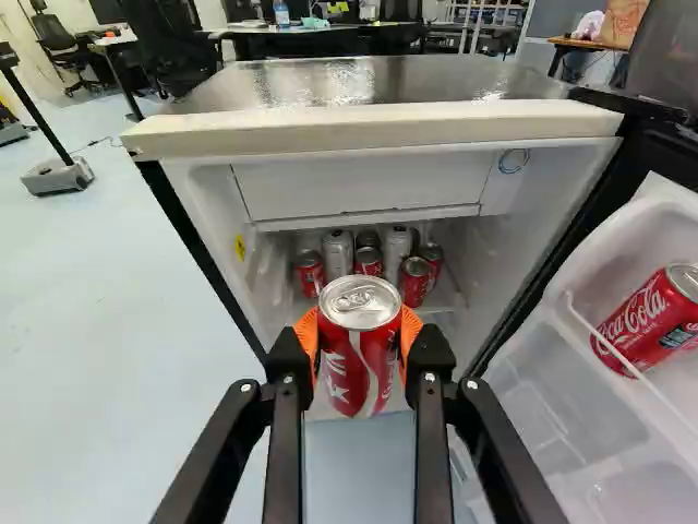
> depth of the fridge seen at (376, 124)
21.2 centimetres
> Taking the red can seen at (360, 372) as the reference, how far behind it is the surface at (469, 505) in depth?
45.5 centimetres
> From where the camera stands, is the surface at (107, 20) or the surface at (286, 283) closer?
the surface at (286, 283)
> As seen in the photo, which lies farther from the camera: the surface at (193, 168) or the surface at (244, 441)?
the surface at (193, 168)
> Say whether the surface at (232, 187) is located less than 20 centimetres from the camera that shot this.
no
